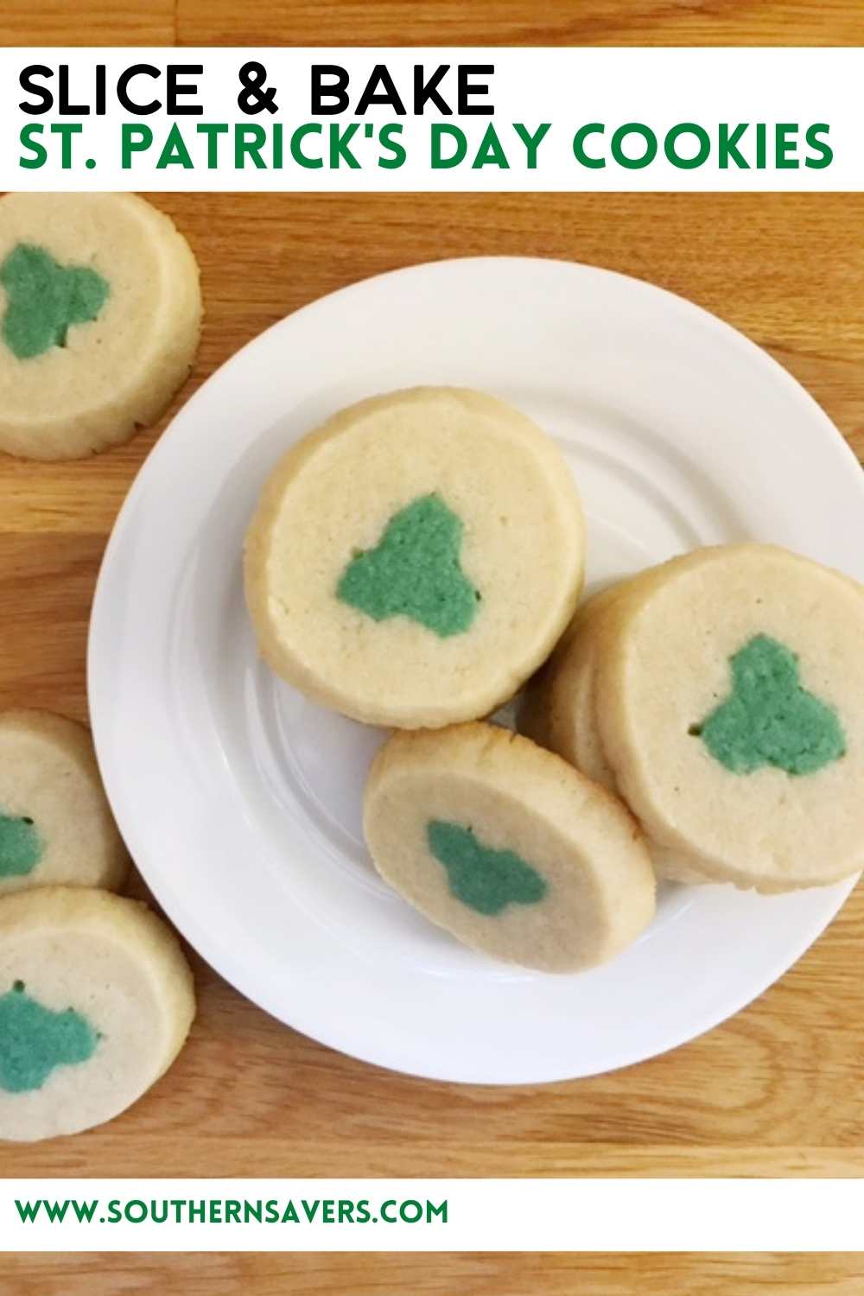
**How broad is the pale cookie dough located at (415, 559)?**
6.0 cm

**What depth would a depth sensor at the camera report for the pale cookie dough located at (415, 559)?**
28.9 cm

